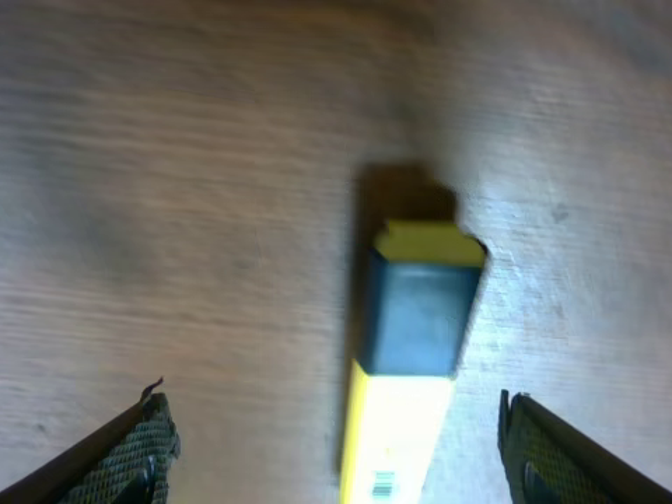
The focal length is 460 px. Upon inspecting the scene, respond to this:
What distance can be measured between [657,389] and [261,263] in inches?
4.91

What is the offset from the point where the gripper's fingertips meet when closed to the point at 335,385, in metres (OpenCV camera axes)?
(-0.001, 0.004, 0.037)

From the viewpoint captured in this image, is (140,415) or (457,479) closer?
(140,415)

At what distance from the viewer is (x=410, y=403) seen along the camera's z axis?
106mm

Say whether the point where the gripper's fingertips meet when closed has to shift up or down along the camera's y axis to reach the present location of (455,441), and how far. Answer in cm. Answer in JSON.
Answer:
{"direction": "down", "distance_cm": 2.8}

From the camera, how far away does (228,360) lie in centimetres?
12.5

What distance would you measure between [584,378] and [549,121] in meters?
0.082

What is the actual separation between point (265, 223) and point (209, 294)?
25mm

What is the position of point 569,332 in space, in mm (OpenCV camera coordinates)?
(63, 22, 122)

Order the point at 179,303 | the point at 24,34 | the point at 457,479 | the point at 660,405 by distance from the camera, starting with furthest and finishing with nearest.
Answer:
the point at 457,479 > the point at 660,405 > the point at 179,303 > the point at 24,34

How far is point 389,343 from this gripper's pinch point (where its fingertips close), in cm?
1.9

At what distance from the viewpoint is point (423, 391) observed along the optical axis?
0.103 m

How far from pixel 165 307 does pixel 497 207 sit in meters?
0.083

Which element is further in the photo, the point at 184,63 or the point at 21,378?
the point at 21,378

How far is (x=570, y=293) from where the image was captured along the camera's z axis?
0.114 meters

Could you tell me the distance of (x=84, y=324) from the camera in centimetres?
11.7

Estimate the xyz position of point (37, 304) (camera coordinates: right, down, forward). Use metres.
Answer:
(-0.075, 0.013, 0.114)

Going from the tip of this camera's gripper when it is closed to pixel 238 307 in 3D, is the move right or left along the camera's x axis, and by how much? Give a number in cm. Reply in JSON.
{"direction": "left", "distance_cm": 2.5}

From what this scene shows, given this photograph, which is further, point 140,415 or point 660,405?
point 660,405

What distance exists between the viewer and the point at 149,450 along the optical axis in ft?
0.270

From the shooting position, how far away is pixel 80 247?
0.105 meters

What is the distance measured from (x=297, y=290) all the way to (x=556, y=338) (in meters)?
0.072

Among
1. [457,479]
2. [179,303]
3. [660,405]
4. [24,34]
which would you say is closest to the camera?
[24,34]

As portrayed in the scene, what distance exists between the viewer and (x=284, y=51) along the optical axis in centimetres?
8.2

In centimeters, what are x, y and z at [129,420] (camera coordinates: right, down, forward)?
(-3.6, 2.9, 7.9)

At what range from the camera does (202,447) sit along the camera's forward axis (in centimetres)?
14.7
